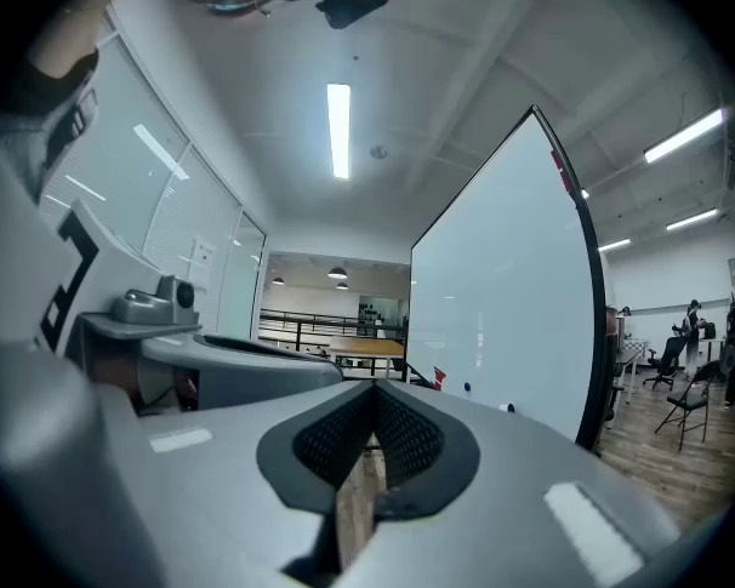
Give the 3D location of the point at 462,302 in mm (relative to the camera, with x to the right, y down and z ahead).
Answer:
(377, 35, 675)

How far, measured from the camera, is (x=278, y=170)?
2191mm

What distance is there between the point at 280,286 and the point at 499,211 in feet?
14.011

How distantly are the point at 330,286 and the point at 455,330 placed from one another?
11.926 feet

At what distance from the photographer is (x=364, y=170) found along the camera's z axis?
2.300 m

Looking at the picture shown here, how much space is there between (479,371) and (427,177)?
277.3 cm

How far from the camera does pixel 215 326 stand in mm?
1800

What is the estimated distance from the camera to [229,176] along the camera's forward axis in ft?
5.465

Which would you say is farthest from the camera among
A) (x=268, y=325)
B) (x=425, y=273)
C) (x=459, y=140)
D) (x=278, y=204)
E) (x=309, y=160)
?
(x=268, y=325)

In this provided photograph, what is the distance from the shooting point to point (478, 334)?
0.563 metres

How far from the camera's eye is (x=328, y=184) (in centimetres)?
251.6

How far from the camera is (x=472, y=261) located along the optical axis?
2.052 ft

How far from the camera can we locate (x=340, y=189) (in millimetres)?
2617

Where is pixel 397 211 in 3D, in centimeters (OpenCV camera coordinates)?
(54.6, -153.3, 319.5)

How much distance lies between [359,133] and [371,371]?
3.485m

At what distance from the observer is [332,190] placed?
2627 millimetres

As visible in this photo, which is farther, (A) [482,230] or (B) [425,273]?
(B) [425,273]

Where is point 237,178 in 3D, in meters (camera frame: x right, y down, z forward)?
(-1.645, -1.433, 1.795)

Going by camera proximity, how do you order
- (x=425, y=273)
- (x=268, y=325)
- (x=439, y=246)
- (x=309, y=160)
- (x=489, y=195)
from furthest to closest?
(x=268, y=325) → (x=309, y=160) → (x=425, y=273) → (x=439, y=246) → (x=489, y=195)

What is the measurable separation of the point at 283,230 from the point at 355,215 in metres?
1.329

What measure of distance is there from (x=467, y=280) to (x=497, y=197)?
0.320 m

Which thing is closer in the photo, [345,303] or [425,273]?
[425,273]
